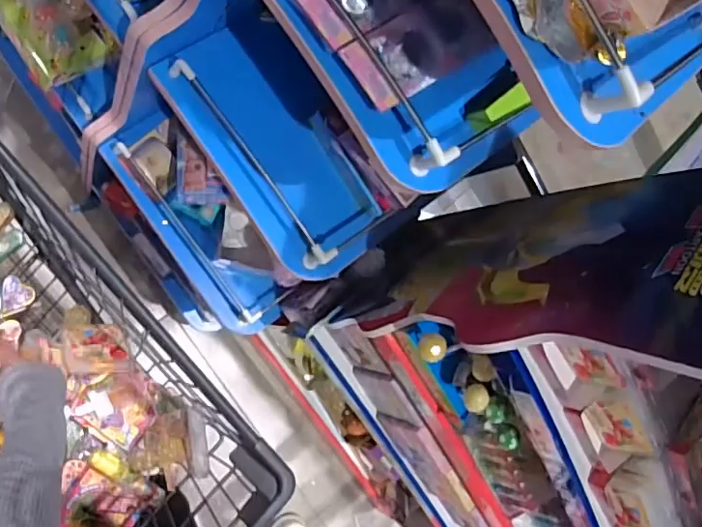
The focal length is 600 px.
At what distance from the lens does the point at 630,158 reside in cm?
172.0

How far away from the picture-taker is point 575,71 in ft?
1.083

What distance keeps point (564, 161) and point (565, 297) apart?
4.208 feet

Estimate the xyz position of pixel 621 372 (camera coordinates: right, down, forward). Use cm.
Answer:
(25.1, 8.7, 50.0)

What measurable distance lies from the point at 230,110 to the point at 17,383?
384 mm

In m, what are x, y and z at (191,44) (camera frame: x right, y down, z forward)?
(-0.171, -0.259, 0.641)

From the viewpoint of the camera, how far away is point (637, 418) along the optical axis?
0.518 meters

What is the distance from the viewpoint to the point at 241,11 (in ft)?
2.058

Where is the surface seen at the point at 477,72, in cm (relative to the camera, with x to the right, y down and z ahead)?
(12.1, -17.7, 52.5)

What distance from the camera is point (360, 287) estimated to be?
84.9 centimetres

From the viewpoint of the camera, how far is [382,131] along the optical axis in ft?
1.650

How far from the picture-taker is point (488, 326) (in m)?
0.550

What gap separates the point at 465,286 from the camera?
65.6cm

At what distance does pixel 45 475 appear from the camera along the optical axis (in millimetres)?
447

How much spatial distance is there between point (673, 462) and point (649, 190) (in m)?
0.274
